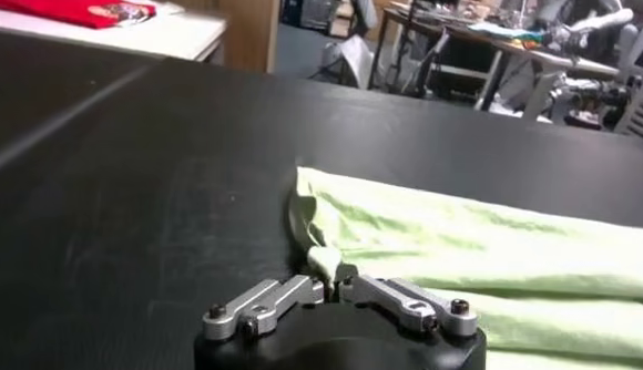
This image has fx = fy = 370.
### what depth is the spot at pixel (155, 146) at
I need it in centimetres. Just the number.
32.6

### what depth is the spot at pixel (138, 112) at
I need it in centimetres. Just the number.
37.8

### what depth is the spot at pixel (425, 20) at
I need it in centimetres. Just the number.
235.2

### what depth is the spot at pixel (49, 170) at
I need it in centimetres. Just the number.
27.0

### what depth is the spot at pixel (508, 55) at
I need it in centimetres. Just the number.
223.5

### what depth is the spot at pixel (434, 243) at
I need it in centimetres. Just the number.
27.3

